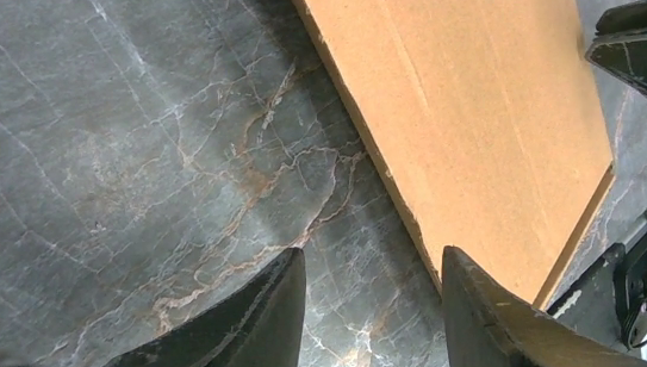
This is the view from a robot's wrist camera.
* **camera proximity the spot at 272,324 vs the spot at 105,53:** the spot at 272,324
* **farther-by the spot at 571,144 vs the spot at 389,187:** 9.3 cm
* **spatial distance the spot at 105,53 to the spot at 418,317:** 15.7 cm
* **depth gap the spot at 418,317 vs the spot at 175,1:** 7.0 cm
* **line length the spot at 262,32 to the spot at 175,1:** 2.9 cm
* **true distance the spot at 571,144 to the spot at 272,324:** 25.3 cm
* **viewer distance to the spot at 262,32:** 17.0 cm
